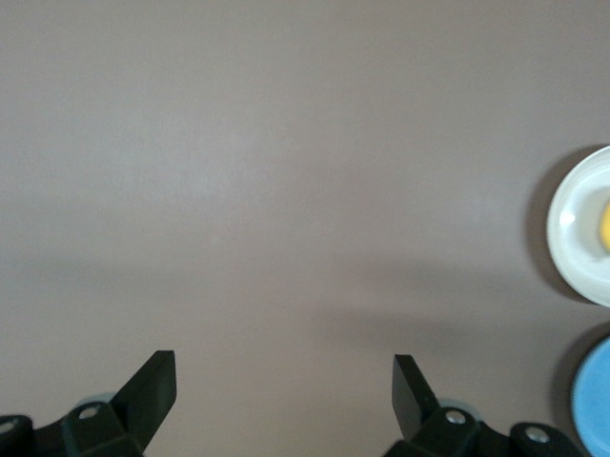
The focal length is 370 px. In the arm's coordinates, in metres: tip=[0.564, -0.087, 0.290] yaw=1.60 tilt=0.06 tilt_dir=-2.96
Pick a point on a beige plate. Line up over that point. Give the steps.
Beige plate: pixel (572, 239)
Where the gripper would land: (302, 277)
Error right in the picture ~ 0.328 m
Error up in the picture ~ 0.040 m
Picture right, in the arm's axes = (cos(yaw), sin(yaw)) = (cos(1.60), sin(1.60)) = (-0.029, 1.000)
Picture up, in the arm's axes = (-sin(yaw), cos(yaw)) = (-1.000, -0.029)
Move = error right * picture right + error up * picture up = 0.328 * (-0.029, 1.000) + 0.040 * (-1.000, -0.029) = (-0.050, 0.327) m
New position = tip + move = (0.564, -0.087) + (-0.050, 0.327) = (0.514, 0.240) m
Length of the move = sqrt((-0.050)**2 + 0.327**2) = 0.331 m
Already lined up (within 0.02 m)? 0.331 >= 0.02, so no
